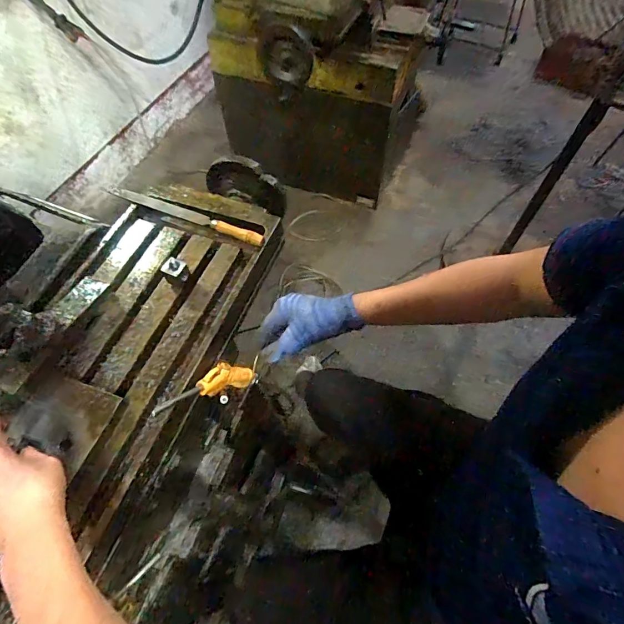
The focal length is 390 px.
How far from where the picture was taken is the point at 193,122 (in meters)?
2.15

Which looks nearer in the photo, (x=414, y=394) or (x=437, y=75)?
(x=414, y=394)

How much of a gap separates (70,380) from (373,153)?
170.7 centimetres

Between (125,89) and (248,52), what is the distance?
0.71 meters

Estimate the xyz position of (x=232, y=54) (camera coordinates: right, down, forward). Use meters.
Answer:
(-0.289, -0.936, 1.414)

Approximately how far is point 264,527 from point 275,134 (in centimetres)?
166.6

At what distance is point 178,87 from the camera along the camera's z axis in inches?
81.79

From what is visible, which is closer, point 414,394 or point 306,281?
point 414,394

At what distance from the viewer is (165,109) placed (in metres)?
2.07

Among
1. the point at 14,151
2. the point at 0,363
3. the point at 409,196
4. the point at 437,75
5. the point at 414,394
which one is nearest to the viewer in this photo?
the point at 0,363

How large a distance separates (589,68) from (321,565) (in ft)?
4.47

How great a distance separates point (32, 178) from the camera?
1.53 metres

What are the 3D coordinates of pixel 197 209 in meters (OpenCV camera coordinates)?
(-0.180, -0.162, 0.613)

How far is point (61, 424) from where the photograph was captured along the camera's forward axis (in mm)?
428

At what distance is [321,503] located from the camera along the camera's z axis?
0.62 metres

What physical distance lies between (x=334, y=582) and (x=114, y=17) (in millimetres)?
2092

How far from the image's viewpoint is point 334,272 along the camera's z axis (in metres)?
1.74

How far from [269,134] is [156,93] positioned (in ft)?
2.20

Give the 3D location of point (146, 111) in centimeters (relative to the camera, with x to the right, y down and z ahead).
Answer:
(-83.6, -101.3, 197.3)

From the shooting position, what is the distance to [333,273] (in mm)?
1741

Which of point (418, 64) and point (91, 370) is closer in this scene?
point (91, 370)

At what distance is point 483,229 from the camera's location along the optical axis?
1.65 m

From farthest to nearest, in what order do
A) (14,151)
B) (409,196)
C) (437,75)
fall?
(409,196) > (437,75) > (14,151)
